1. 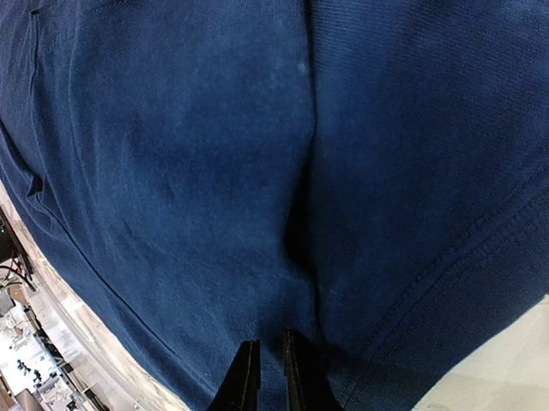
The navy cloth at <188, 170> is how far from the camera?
The depth is 3.3 in.
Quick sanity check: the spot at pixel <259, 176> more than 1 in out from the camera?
Yep.
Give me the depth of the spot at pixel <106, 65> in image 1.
Somewhere near 3.6 in.
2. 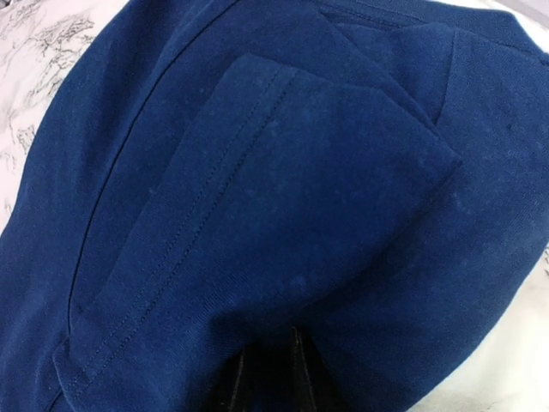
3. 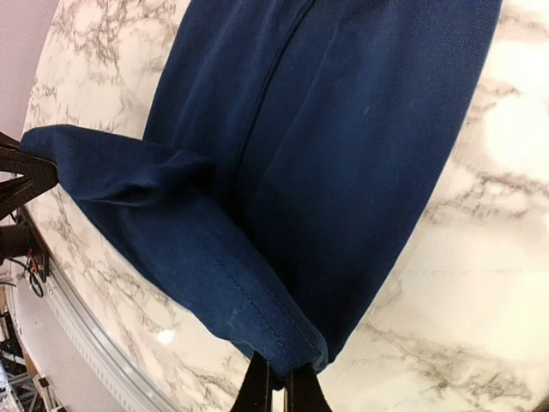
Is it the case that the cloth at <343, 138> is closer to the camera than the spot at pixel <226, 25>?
Yep.
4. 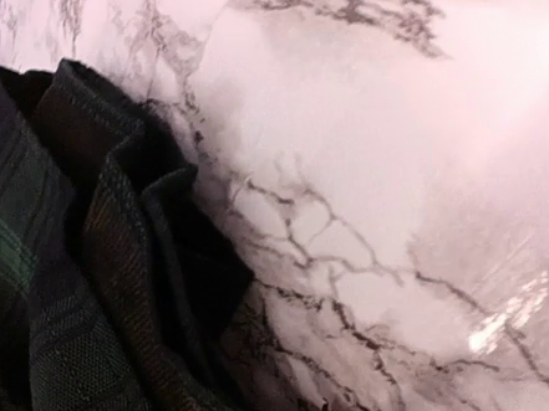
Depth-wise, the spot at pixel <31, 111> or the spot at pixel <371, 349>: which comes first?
Should be the spot at pixel <371, 349>.
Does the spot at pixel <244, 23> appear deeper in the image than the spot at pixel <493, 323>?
Yep.
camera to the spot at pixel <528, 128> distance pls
Maybe 2.8 in.
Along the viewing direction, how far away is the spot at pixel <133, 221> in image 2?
Around 4.6 in.
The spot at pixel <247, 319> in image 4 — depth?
That's 4.5 in.
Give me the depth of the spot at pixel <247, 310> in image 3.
It's about 3.5 in away.
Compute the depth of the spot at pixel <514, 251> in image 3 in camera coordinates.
About 4.6 in.
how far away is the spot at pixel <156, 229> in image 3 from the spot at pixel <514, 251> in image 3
I'd say 6.9 in.
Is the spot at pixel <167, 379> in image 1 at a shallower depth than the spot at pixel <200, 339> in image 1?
Nope.
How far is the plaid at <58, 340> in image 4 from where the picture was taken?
About 4.1 in from the camera.
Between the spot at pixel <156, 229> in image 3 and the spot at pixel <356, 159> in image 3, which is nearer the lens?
It looks like the spot at pixel <156, 229> in image 3 is nearer.
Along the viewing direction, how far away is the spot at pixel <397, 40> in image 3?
5.0 in.
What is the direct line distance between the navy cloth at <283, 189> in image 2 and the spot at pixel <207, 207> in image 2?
Approximately 1.1 in.
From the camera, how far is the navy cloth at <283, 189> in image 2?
3.9 in or so.
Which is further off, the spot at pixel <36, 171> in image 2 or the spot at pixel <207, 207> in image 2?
The spot at pixel <36, 171> in image 2, by depth.
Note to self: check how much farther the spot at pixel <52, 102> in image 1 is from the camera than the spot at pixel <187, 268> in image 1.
Close to 1.1 in.
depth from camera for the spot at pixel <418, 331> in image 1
Maybe 2.6 in.
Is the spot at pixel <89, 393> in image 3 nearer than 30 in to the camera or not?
Yep.
